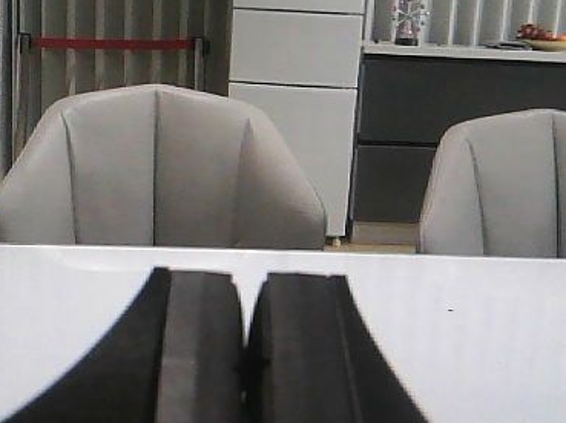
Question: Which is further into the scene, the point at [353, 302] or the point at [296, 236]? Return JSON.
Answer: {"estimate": "point at [296, 236]"}

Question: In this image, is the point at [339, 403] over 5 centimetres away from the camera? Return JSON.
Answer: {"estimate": true}

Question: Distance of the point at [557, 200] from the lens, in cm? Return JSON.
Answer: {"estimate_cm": 118.1}

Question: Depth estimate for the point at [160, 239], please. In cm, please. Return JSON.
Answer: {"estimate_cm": 120.7}

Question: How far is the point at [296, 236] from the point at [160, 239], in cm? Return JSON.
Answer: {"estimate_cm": 23.0}

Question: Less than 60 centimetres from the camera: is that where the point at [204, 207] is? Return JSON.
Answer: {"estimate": false}

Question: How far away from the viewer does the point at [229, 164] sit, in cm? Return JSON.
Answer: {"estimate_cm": 119.6}

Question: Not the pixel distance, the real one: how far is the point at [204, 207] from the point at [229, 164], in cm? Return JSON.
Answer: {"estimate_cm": 7.9}

